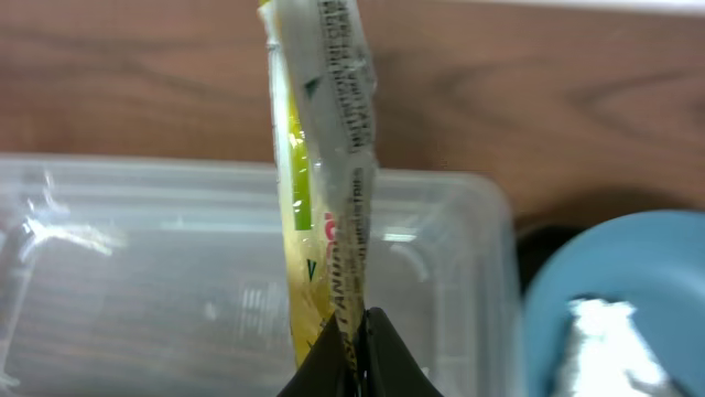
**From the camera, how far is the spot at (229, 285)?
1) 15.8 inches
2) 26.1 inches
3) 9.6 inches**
3

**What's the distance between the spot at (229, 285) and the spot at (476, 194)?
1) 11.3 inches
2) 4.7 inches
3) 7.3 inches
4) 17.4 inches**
3

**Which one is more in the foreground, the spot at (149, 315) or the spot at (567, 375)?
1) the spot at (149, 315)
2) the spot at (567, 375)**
2

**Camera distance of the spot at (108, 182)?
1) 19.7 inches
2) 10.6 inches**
2

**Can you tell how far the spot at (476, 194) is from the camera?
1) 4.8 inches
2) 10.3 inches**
2

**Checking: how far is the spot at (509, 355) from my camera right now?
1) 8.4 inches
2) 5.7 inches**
1

